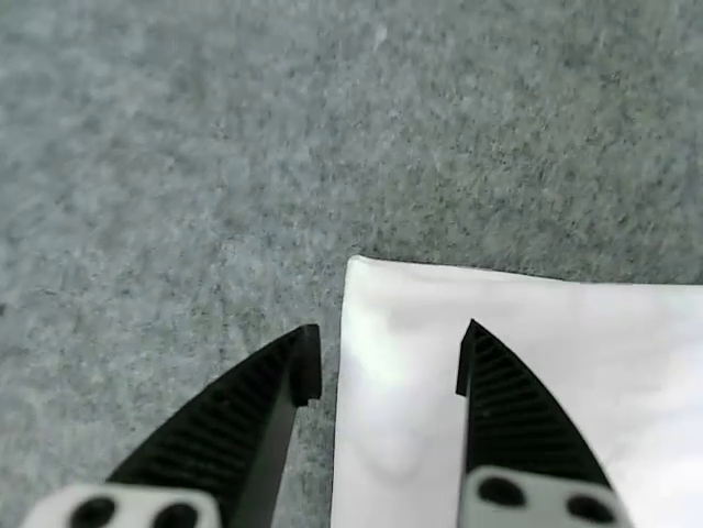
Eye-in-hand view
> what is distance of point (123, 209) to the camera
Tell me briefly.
Point (123, 209) sits 148 mm from the camera.
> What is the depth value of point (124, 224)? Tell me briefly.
The distance from the camera to point (124, 224) is 149 mm.
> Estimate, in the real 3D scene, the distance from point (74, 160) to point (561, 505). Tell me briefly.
distance from point (74, 160) to point (561, 505) is roughly 145 mm
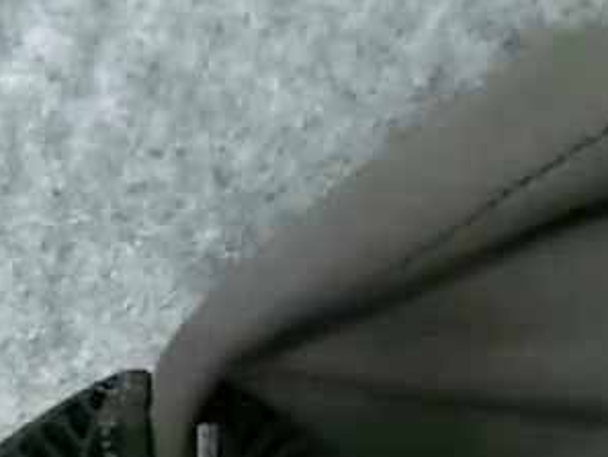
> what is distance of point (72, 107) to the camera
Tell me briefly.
Point (72, 107) sits 128 mm from the camera.
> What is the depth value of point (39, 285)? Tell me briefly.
The distance from the camera to point (39, 285) is 135 mm.
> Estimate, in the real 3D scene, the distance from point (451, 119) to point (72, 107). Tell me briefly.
distance from point (451, 119) to point (72, 107) is roughly 52 mm
